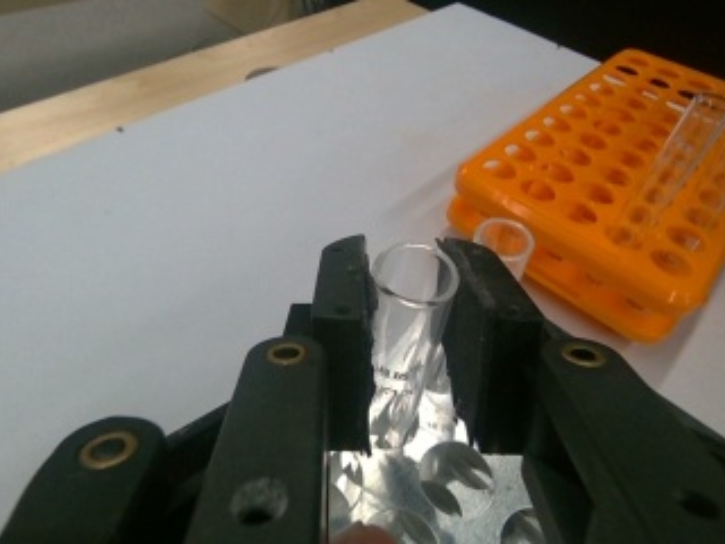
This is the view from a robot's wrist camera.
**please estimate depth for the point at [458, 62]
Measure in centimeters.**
44 cm.

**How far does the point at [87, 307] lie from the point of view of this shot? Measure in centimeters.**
23 cm.

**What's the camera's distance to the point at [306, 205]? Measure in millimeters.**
292 mm.

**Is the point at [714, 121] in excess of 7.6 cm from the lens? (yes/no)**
Yes.

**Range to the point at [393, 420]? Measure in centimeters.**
11 cm.

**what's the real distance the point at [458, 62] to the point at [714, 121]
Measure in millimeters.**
290 mm.

